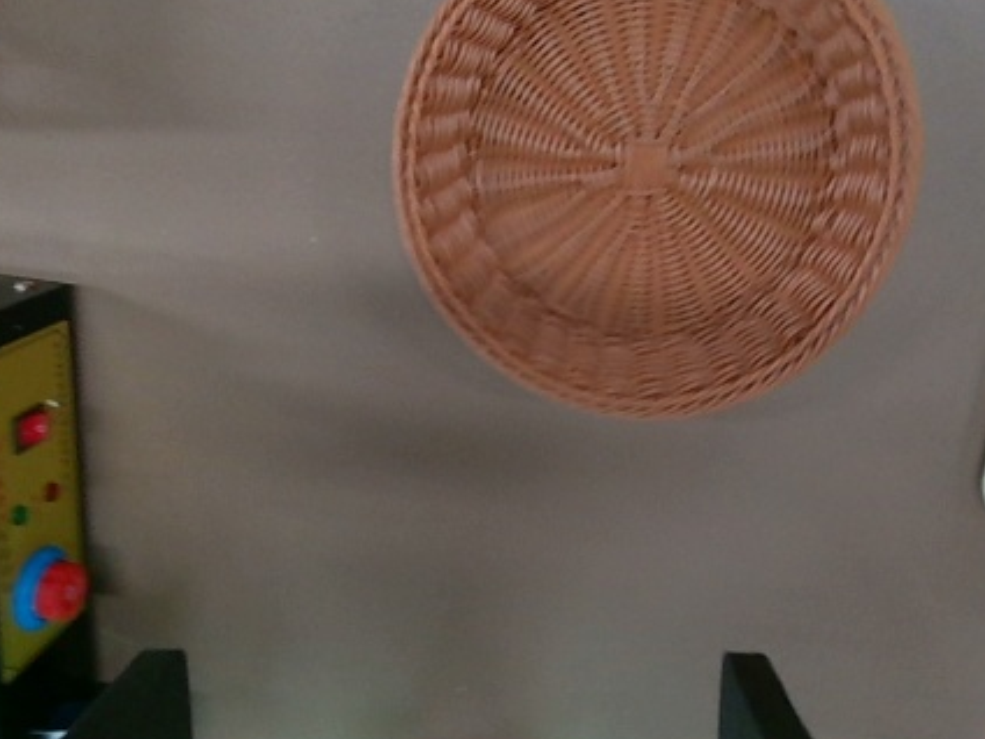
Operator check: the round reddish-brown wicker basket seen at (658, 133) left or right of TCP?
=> For the round reddish-brown wicker basket seen at (658, 133), it's right.
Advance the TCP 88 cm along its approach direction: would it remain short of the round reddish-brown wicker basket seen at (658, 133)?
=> no
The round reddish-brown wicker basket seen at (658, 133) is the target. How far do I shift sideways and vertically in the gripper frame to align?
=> To line the gripper up with the round reddish-brown wicker basket seen at (658, 133) in its own frame, it should move 9.2 cm right and 13.3 cm up.
